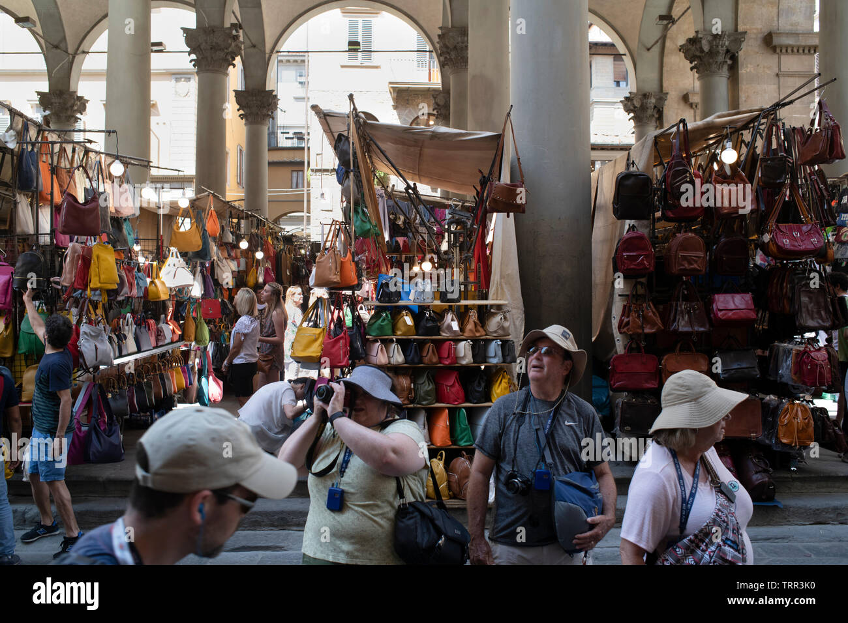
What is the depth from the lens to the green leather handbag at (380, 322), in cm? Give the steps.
Edge pixels: (379, 309), (379, 336)
Real span parallel to the image plane ≈ 27.7 cm
Apparent span = 336 − 309 = 27 px
Focal length ≈ 700 px
Distance = focal length × real span ÷ apparent span = 700 × 27.7 ÷ 27 = 718.1 cm
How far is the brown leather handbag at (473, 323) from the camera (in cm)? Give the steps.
Edge pixels: (472, 309), (472, 338)
Real span parallel to the image plane ≈ 29.7 cm
Apparent span = 338 − 309 = 29 px
Distance = focal length × real span ÷ apparent span = 700 × 29.7 ÷ 29 = 716.9 cm
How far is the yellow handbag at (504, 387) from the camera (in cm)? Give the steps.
Edge pixels: (490, 397), (515, 384)
Real span parallel to the image plane ≈ 29.6 cm
Apparent span = √((515 − 490)² + (397 − 384)²) = 28 px
Distance = focal length × real span ÷ apparent span = 700 × 29.6 ÷ 28 = 740.0 cm
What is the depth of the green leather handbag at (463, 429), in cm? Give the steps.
Edge pixels: (454, 408), (465, 446)
Real span parallel to the image plane ≈ 40.2 cm
Apparent span = √((465 − 454)² + (446 − 408)²) = 40 px
Distance = focal length × real span ÷ apparent span = 700 × 40.2 ÷ 40 = 703.5 cm
